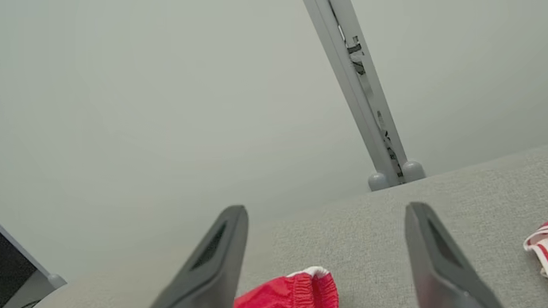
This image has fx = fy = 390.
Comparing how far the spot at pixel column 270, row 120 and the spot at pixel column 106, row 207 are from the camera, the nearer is the spot at pixel column 270, row 120.
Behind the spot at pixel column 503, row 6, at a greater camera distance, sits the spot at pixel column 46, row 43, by 22 centimetres.
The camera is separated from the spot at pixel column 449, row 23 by 61 centimetres.
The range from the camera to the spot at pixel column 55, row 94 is 85 centimetres.
